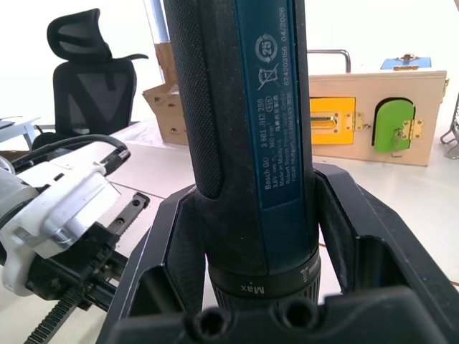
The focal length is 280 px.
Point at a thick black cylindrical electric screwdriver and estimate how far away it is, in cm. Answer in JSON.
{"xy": [239, 49], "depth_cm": 6.2}
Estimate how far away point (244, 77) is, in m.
0.06
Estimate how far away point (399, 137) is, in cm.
38.9
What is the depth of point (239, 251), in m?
0.08
